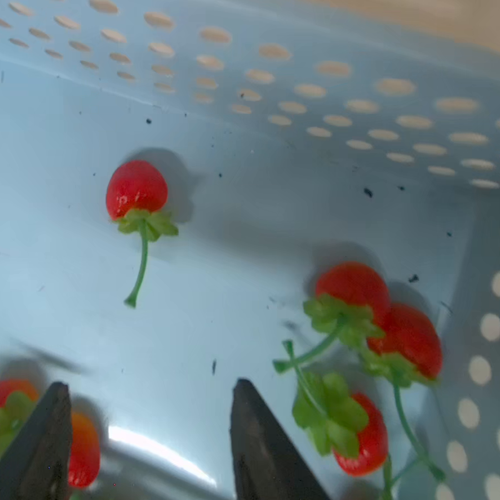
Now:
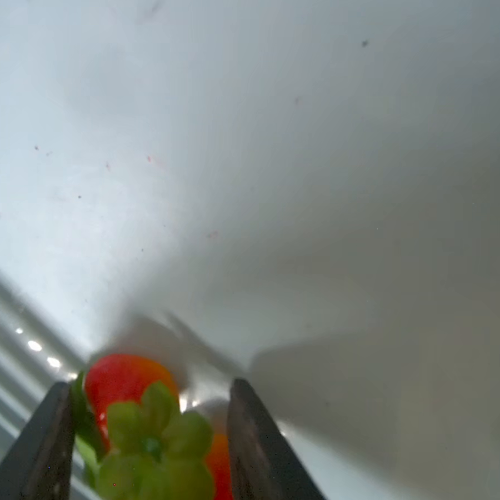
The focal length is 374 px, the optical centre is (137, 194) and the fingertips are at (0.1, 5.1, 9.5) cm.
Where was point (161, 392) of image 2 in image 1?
[18, 396]
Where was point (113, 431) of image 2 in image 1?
out of view
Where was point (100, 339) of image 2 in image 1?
out of view
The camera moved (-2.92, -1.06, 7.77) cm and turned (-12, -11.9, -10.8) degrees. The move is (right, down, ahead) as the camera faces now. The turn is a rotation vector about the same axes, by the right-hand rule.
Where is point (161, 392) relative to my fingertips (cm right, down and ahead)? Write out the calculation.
In image 1: (18, 396)
Lens distortion: small
Corrected for the turn = (18, 396) rotated by (12, 11.9, 10.8) degrees = (81, 282)
Parallax in y = 282 - 392 = -110 px
Pixels from centre = 282 - 194 = 88 px
Depth = (focal length * move down - pixels from centre * move ahead) / parallax = (374 * (-1.06) - 88 * 7.77) / (-110) = (-396.44 - 683.76) / (-110) = -1080.2 / (-110) = 9.8 cm
Right of the camera ~ 0.6 cm
Down from the camera ~ 4.8 cm
Offset = (right, down, depth) - fingertips = (0.6, 4.8, 9.8) - (0.1, 5.1, 9.5) = (0.5, -0.3, 0.3) cm
Would the fingertips close on that exact spot? yes
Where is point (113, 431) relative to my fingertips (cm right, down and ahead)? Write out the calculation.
In image 1: out of view, so can't triangulate
Depth by eye ~ 8.7 cm
Right of the camera ~ -0.6 cm
Down from the camera ~ 5.1 cm
Offset = (right, down, depth) - fingertips = (-0.6, 5.1, 8.7) - (0.1, 5.1, 9.5) = (-0.7, 0.0, -0.8) cm
Would the fingertips close on that exact spot? yes
